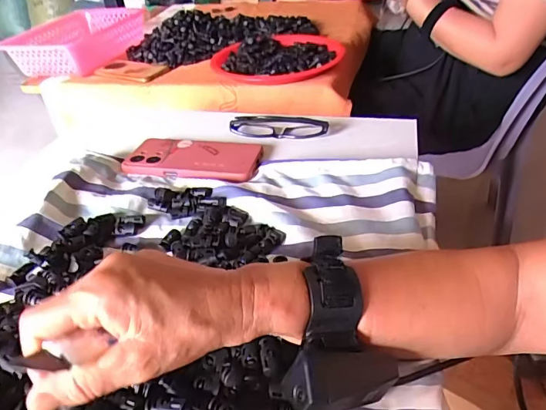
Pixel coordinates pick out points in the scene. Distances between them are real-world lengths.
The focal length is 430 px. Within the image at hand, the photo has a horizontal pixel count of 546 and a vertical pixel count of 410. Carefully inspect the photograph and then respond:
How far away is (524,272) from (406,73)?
2.400 feet

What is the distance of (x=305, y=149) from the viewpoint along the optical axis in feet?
1.95

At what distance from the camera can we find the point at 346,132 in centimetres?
60.5

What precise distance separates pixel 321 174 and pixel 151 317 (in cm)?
30.1

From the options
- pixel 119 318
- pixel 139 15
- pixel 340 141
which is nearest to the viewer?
pixel 119 318

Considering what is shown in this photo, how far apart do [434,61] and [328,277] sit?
76.3 centimetres

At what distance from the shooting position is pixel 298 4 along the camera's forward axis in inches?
45.18

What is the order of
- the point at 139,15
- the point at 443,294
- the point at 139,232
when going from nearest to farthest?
the point at 443,294, the point at 139,232, the point at 139,15

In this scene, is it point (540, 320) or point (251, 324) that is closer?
point (251, 324)

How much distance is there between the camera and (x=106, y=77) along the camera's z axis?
914 millimetres

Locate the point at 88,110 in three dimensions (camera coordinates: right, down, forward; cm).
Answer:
(-37.0, -18.9, 86.8)

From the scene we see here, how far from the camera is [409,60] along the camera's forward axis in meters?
0.93

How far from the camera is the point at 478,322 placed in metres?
0.30

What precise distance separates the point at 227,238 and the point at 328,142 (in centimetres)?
25.4

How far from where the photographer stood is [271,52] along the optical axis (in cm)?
84.9

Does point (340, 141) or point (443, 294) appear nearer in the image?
point (443, 294)

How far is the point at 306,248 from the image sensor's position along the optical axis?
1.335ft

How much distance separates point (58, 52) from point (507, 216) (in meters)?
1.12

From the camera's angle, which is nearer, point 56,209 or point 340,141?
point 56,209

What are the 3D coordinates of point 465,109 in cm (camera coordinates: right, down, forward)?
(37.7, -18.6, 84.9)

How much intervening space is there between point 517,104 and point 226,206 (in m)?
0.69

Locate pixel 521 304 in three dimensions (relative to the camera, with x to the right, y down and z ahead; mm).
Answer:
(173, 69, 302)

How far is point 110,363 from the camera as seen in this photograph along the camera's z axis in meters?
0.23
